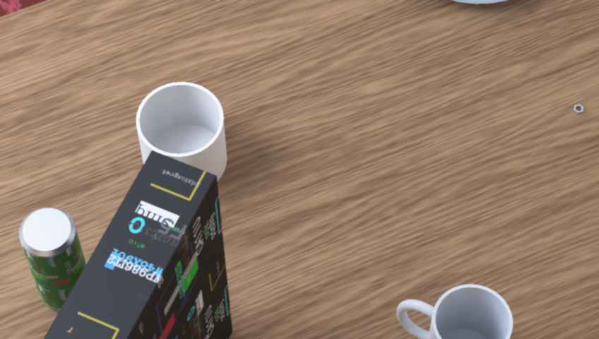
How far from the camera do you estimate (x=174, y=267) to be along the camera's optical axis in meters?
1.21

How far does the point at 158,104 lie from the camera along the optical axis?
61.94 inches

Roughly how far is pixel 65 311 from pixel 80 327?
18mm

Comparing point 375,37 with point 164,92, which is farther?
point 375,37

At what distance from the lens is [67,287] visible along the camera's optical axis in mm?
1471

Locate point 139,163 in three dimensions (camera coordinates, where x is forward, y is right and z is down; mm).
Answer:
(1605, -170, -6)

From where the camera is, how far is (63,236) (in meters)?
1.41

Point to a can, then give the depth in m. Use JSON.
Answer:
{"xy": [52, 253], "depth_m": 1.406}

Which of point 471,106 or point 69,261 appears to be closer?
point 69,261

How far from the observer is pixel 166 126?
161.7 cm

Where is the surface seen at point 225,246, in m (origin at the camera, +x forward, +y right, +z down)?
(1.556, -0.076, 0.080)

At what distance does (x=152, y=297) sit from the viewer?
118.6 cm

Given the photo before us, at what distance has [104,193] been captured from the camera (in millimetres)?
1587

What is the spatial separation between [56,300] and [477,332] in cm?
41.8

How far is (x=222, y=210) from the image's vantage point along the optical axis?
1.58m

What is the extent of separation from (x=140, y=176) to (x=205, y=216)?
63 millimetres

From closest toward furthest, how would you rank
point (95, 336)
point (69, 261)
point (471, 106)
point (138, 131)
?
point (95, 336)
point (69, 261)
point (138, 131)
point (471, 106)

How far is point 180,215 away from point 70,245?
0.23 meters
